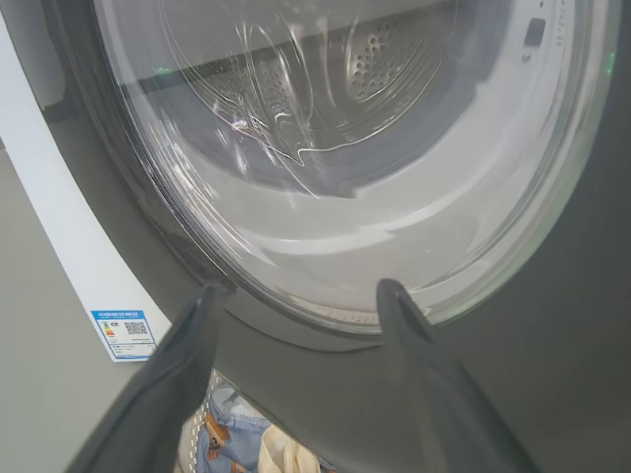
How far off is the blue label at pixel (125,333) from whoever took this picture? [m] I'd say 0.535 m.
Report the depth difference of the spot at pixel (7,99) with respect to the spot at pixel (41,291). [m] That's about -0.359 m.
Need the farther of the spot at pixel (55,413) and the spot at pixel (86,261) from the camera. Farther: the spot at pixel (55,413)
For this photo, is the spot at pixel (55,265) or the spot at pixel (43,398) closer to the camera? The spot at pixel (43,398) is nearer the lens.
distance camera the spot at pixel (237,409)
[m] The depth is 0.465 m.
